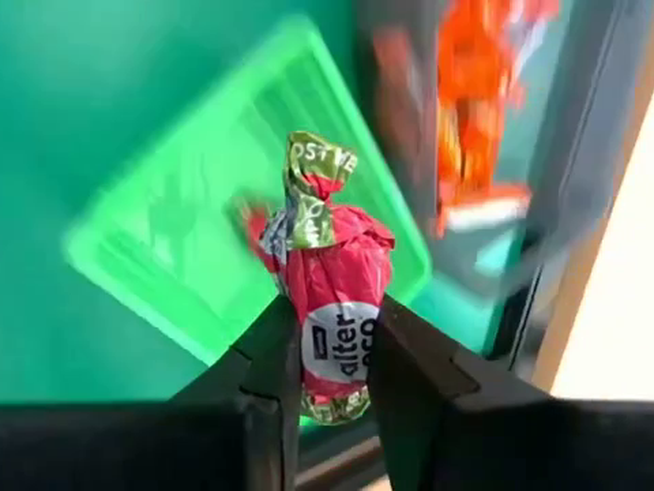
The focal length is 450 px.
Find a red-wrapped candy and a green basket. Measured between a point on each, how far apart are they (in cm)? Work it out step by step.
Red-wrapped candy: pixel (330, 292), depth ≈ 8.8 cm
Green basket: pixel (198, 232), depth ≈ 21.8 cm
Gap in the image plane ≈ 5.3 cm
Depth gap = 21.8 - 8.8 = 13.0 cm
Total distance = √(gap in the image plane² + depth gap²) = √(5.3² + 13.0²) = 14.0 cm
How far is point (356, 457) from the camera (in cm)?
35.2
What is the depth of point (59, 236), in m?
0.187
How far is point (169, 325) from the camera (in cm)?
16.3
